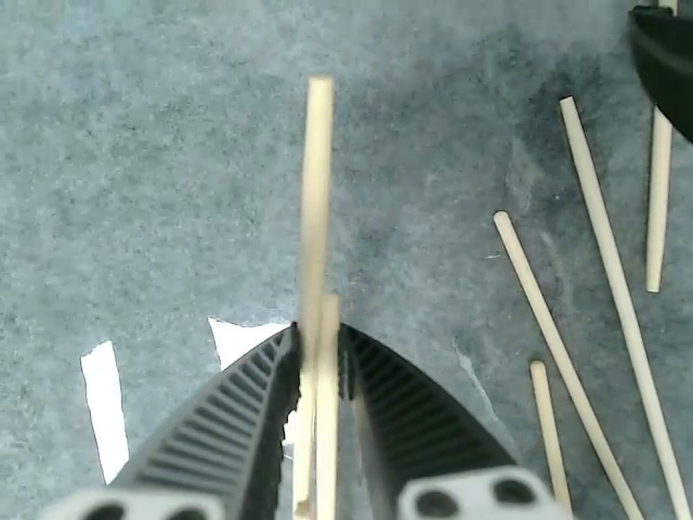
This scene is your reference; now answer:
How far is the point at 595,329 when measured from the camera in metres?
0.20

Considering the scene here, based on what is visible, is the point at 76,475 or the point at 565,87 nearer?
the point at 565,87

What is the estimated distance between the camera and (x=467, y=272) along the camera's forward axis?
0.662 ft

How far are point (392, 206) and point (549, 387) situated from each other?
4.04 inches

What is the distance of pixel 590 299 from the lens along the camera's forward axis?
0.663 feet

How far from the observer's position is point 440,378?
0.21 m

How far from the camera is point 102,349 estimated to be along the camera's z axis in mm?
215

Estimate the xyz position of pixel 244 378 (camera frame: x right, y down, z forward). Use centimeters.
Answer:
(-2.2, 2.6, 10.6)

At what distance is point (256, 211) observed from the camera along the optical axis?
0.658 ft

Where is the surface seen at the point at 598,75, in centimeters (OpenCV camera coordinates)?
(9.6, -7.0, 18.5)

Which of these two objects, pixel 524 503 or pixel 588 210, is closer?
pixel 524 503

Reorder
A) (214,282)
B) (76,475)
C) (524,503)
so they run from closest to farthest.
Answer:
(524,503), (214,282), (76,475)

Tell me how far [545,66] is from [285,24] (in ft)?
0.33

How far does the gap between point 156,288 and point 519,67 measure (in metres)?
0.17

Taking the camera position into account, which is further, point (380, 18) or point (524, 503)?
point (380, 18)

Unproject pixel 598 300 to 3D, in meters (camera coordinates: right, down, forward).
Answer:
(0.104, 0.017, 0.202)

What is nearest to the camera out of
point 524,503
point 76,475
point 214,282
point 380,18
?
point 524,503

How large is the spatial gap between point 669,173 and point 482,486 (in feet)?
0.57

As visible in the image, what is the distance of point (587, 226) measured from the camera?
19.6 cm

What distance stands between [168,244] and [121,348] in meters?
0.05

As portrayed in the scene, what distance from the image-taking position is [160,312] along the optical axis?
0.21 meters

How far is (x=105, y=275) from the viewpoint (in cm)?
20.8

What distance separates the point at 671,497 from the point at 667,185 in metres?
0.14
